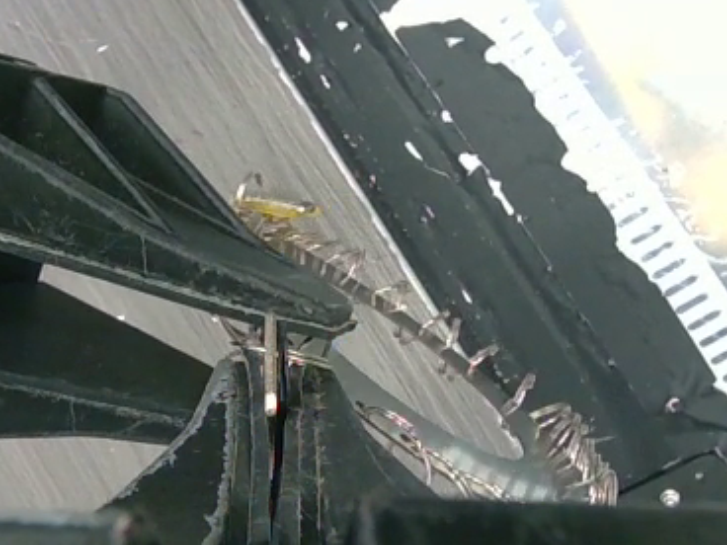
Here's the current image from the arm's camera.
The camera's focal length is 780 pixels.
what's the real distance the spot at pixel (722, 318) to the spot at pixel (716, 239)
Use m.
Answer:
0.042
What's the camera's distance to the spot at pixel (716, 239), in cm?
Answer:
42.7
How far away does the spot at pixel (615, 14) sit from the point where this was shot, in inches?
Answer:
17.0
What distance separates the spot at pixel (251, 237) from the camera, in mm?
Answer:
160
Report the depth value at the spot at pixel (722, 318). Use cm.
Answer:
42.9
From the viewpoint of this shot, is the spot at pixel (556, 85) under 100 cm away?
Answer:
yes
